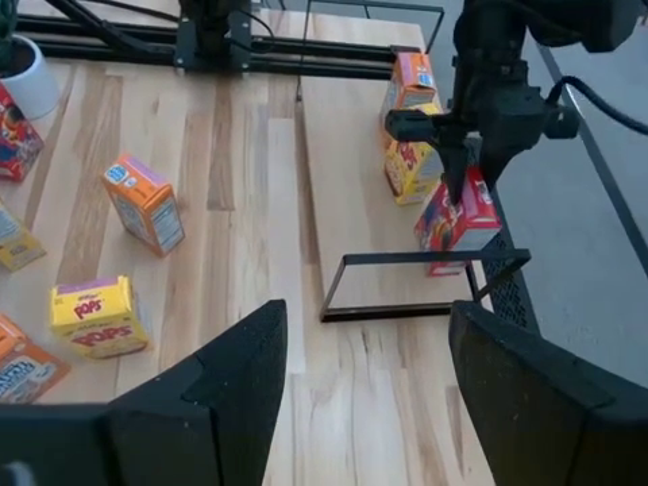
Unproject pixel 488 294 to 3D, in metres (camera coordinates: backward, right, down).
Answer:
(-0.609, 0.229, 0.073)

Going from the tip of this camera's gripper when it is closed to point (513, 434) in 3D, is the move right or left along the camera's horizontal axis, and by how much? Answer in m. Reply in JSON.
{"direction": "right", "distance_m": 0.022}

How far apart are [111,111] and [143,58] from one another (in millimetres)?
117

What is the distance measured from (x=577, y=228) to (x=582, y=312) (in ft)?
1.258

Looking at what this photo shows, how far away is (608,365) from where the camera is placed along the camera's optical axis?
152.7 centimetres

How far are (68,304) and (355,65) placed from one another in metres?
0.614

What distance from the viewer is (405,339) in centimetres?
57.8

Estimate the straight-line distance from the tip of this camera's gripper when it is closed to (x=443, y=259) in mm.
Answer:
351

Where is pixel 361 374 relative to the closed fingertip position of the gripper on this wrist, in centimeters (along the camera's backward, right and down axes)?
(-43.8, 3.5, 14.5)

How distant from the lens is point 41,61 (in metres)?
0.623

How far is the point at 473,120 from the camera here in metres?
0.410

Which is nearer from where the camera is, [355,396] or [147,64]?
[355,396]

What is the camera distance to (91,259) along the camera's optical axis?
566mm

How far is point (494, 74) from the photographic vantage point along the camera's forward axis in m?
0.388

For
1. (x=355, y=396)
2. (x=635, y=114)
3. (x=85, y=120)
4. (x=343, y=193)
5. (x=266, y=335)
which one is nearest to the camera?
(x=266, y=335)

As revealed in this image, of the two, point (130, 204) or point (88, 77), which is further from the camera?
point (88, 77)

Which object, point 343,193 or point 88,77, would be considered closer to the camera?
point 343,193

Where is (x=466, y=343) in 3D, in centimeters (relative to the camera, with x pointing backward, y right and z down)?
(-9.6, 3.1, 2.2)

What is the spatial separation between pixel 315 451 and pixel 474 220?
12.30 inches

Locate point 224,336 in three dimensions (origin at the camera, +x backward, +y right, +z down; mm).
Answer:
(-84, -19, 18)

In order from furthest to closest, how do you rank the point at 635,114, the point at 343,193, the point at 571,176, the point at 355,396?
the point at 635,114, the point at 571,176, the point at 343,193, the point at 355,396

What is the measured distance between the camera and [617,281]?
1708mm

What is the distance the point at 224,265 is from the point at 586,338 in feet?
4.898

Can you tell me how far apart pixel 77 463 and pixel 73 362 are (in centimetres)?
55.0

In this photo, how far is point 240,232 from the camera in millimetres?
618

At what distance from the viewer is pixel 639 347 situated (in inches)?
62.10

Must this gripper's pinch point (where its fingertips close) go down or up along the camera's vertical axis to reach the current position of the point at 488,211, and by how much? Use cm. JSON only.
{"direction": "up", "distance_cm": 5.3}
